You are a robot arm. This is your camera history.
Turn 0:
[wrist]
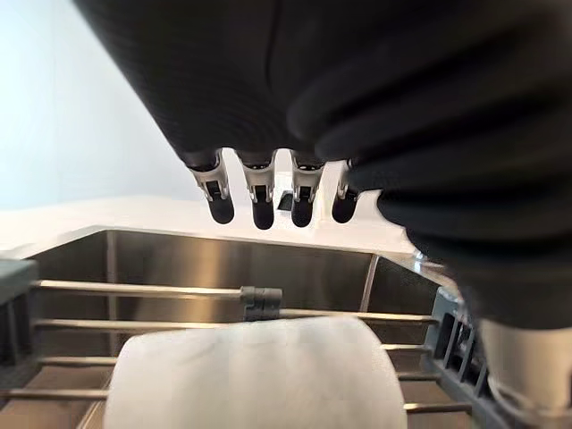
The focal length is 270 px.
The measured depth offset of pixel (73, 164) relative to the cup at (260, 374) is 838 millimeters.
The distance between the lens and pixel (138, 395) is 71 millimeters.
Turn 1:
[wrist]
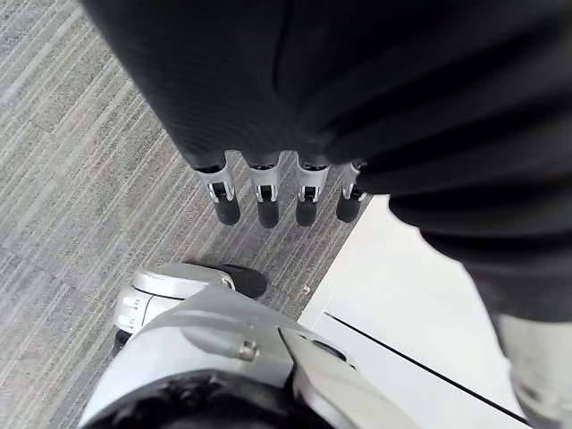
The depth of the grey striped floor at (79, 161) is 544 millimeters.
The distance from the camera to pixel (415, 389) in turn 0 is 146 millimeters.
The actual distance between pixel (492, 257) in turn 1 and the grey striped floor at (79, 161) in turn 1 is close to 689 millimeters.
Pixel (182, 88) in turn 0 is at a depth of 65 millimeters.
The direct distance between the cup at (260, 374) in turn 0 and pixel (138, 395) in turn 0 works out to 32 millimeters.
